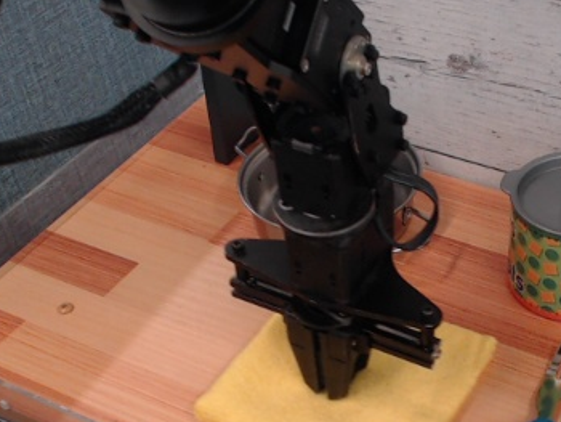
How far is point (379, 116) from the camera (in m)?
0.36
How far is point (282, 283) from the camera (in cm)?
42.0
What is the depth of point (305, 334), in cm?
43.1
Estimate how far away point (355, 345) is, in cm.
42.1
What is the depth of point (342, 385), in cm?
44.6
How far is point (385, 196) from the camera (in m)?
0.41
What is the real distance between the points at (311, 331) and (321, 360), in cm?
2.7
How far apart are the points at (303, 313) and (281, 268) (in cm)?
2.2
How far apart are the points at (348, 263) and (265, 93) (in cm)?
8.7
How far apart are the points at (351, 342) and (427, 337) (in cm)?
3.3
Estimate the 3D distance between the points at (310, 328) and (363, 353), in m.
0.03
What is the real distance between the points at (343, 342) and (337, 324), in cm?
1.0
